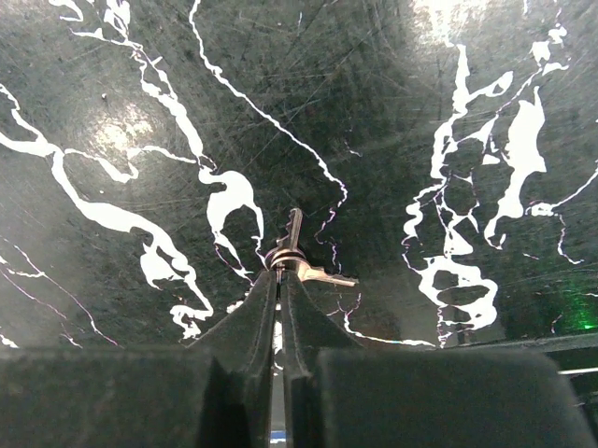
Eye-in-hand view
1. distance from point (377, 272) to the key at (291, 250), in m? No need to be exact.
0.03 metres
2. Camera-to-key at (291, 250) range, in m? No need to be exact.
0.14 metres
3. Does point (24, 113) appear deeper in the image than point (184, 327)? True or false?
false
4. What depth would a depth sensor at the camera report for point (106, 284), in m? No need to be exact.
0.17 metres
